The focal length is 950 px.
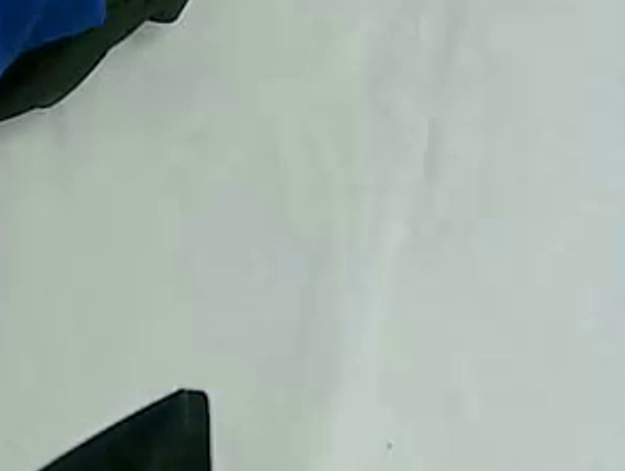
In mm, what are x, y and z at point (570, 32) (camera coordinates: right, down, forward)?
(67, -52, 257)

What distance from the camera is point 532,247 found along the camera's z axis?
10.21 inches

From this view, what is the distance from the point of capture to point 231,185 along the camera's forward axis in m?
0.25

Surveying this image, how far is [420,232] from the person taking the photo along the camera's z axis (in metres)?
0.26

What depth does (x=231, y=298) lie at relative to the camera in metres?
0.25

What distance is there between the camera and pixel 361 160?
0.823 ft

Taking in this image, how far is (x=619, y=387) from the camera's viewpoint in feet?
0.87

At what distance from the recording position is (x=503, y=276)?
259 millimetres

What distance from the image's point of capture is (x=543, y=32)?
25.6 cm

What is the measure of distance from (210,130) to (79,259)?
0.155 ft

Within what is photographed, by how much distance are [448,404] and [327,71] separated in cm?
9.4

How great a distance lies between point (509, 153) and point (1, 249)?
0.13 metres

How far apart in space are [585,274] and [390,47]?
3.16 inches

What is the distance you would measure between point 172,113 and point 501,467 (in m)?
0.13

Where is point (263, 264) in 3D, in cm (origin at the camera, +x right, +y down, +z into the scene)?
(-1.3, 0.7, 24.9)

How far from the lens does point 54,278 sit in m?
0.24

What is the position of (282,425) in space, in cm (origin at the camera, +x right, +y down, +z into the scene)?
(-0.8, 5.1, 25.3)

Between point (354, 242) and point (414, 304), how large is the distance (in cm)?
2.3
